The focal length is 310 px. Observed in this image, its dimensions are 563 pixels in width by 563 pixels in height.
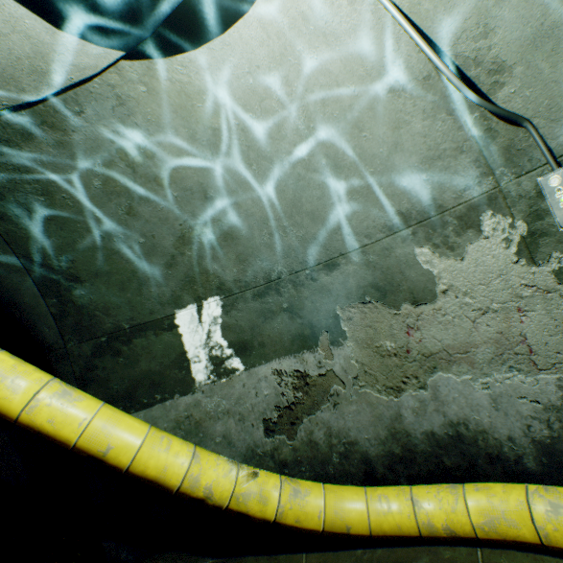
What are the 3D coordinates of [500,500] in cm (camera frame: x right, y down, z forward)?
(180, 180, 251)

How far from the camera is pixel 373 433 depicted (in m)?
3.36

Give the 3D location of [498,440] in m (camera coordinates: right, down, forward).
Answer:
(1.96, 1.44, 2.77)

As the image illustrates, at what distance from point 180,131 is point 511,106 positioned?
257 centimetres

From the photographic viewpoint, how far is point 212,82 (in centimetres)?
242

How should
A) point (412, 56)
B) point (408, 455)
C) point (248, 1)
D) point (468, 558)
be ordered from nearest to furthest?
point (248, 1) < point (412, 56) < point (468, 558) < point (408, 455)

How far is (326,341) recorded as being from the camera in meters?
3.52

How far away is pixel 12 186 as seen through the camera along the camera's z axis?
108 inches

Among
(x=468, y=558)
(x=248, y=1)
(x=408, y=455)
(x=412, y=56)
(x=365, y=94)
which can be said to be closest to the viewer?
(x=248, y=1)

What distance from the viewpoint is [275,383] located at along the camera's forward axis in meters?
3.66

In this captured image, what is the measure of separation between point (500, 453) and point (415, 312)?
143cm

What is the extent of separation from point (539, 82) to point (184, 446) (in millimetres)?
3965

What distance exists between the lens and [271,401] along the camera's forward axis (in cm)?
365

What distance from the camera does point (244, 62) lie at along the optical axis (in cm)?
232

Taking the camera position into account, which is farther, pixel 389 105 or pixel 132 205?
pixel 132 205

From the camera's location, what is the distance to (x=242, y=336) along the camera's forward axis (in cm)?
373

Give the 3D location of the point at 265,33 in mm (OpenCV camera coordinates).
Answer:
(-114, -1745, 2160)

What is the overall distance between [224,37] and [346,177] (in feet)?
4.88

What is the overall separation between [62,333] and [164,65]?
3.04m

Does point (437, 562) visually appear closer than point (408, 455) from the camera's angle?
Yes

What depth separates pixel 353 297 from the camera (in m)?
3.37

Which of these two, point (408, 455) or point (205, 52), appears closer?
point (205, 52)

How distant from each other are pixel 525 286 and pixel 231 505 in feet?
10.5
